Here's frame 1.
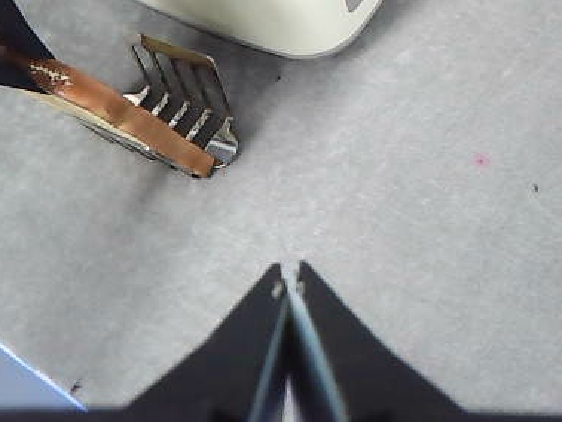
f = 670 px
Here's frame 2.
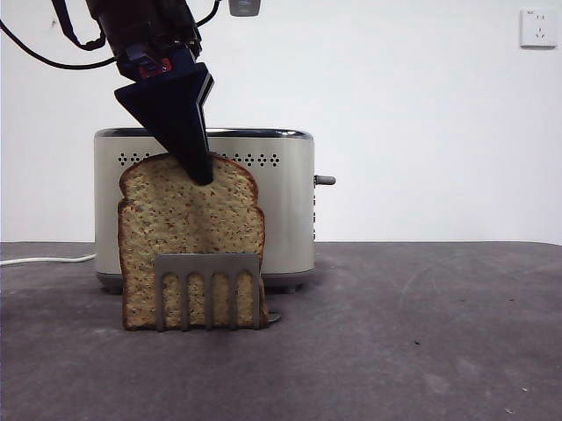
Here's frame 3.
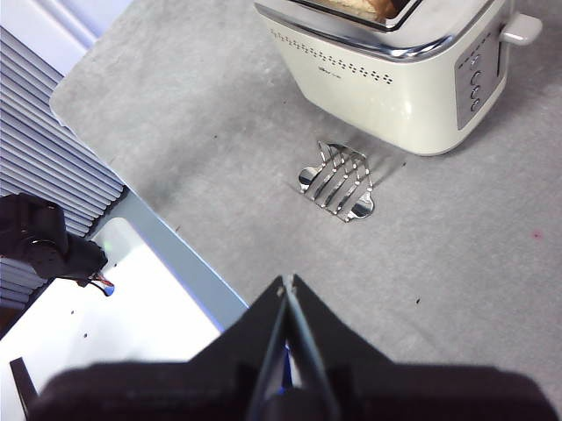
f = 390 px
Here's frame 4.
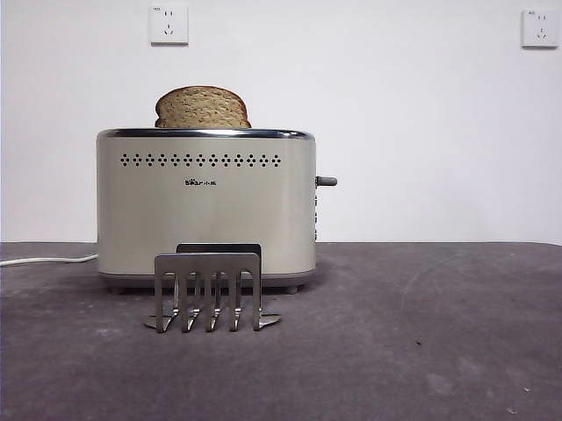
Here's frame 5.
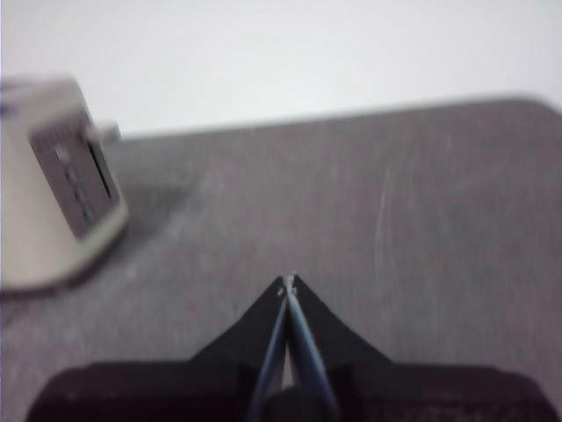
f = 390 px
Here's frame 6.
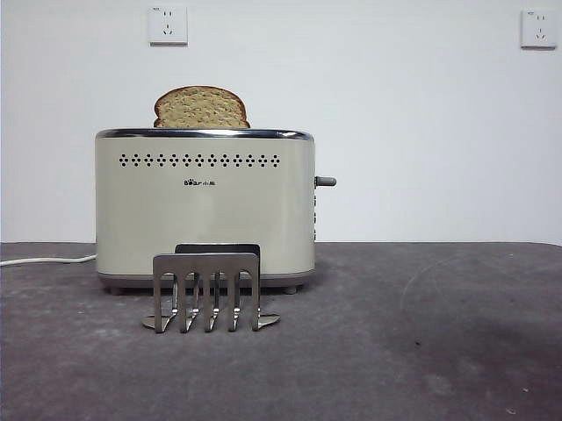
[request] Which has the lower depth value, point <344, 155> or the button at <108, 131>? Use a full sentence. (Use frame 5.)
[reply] From the camera's viewpoint, the closer of point <344, 155> and the button at <108, 131> is the button at <108, 131>.
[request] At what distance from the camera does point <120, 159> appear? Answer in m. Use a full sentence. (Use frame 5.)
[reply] Along the camera's viewing axis, point <120, 159> is 0.695 m out.
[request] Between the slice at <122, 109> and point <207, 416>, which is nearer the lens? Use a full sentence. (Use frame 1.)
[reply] Looking at point <207, 416> and the slice at <122, 109>, what sits nearer the lens is point <207, 416>.
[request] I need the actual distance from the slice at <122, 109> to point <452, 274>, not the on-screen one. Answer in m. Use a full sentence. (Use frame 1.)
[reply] The segment joining the slice at <122, 109> and point <452, 274> has a length of 0.214 m.
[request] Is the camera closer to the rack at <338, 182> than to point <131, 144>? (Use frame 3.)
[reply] Yes
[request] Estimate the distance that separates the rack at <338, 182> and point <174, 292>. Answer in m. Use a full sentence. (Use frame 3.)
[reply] The distance of the rack at <338, 182> from point <174, 292> is about 0.265 m.
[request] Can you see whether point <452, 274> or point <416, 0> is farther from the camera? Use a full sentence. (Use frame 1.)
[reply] Between point <452, 274> and point <416, 0>, the object deeper in the scene is point <416, 0>.
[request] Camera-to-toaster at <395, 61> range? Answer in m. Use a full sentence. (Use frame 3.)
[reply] The camera's distance to the toaster at <395, 61> comes out to 0.330 m.
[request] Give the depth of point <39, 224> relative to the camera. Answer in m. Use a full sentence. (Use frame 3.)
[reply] The distance between the lens and point <39, 224> is 0.490 m.
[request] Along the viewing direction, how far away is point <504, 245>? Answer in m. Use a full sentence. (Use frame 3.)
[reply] From the lens, point <504, 245> is about 0.401 m away.
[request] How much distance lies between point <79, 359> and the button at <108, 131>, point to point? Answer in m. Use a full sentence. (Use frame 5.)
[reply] A straight line from point <79, 359> to the button at <108, 131> would be 0.198 m long.
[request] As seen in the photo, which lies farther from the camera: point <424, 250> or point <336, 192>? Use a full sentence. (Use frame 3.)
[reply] Checking point <424, 250> against point <336, 192>, the farther from the camera turns out to be point <336, 192>.
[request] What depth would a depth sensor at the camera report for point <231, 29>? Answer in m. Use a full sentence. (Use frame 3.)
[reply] From the lens, point <231, 29> is about 0.705 m away.
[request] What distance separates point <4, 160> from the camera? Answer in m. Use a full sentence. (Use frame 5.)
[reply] Point <4, 160> is at a depth of 0.305 m.
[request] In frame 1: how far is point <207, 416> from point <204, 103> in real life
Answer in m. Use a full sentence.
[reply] In the real scene, point <204, 103> and point <207, 416> are separated by 0.436 m, point to point.
